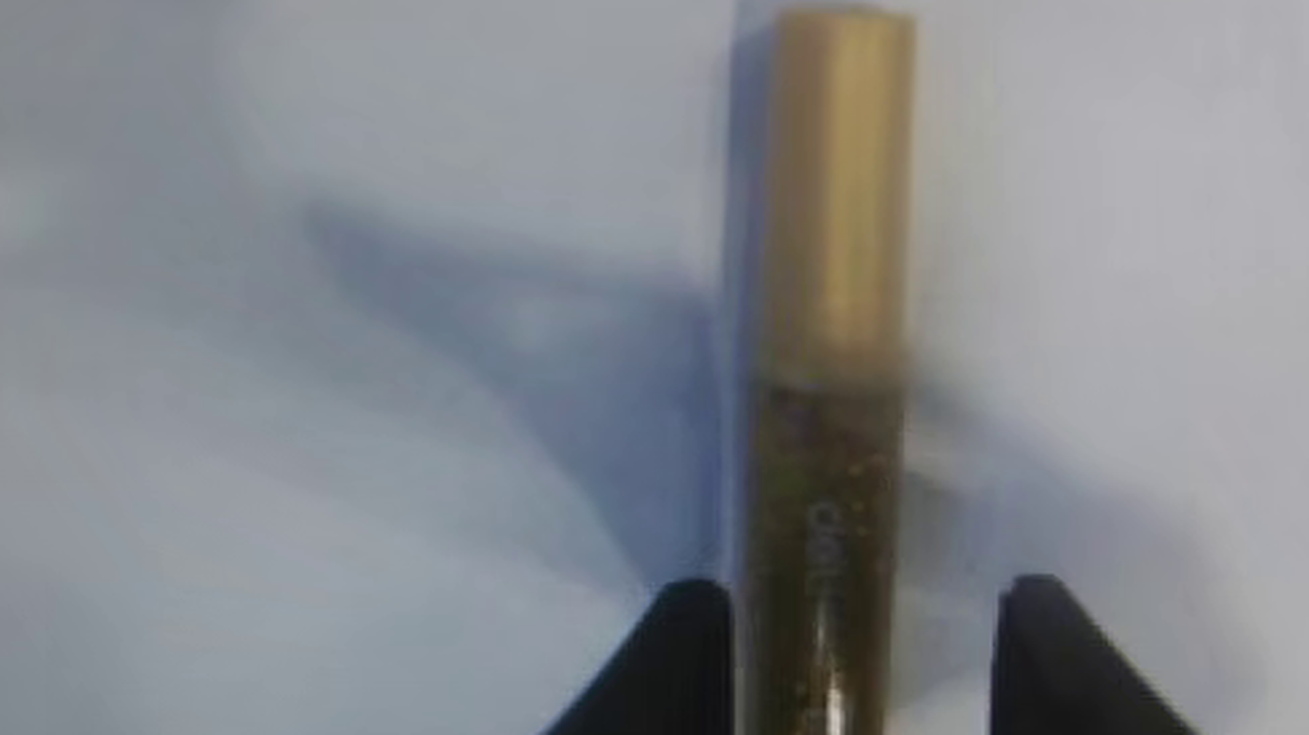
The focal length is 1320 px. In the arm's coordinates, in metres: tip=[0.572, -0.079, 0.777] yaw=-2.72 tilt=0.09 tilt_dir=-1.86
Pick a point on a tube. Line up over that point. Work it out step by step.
Tube: at (827, 419)
Going straight down, the gripper lands at: (865, 670)
Offset right in the image ≈ -0.004 m
Offset up in the image ≈ 0.025 m
Image right, in the arm's axes = (cos(yaw), sin(yaw)) = (cos(-2.72), sin(-2.72)) = (-0.912, -0.409)
Image up, in the arm's axes = (-sin(yaw), cos(yaw)) = (0.409, -0.912)
Move = offset right × image right + offset up × image up = -0.004 × (-0.912, -0.409) + 0.025 × (0.409, -0.912) = (0.014, -0.021) m
Goal = tip + move = (0.572, -0.079) + (0.014, -0.021) = (0.586, -0.100) m
Length of the move = √(0.014² + (-0.021)²) = 0.025 m
Already lined up (within 0.02 m)? 0.025 ≥ 0.02, so no
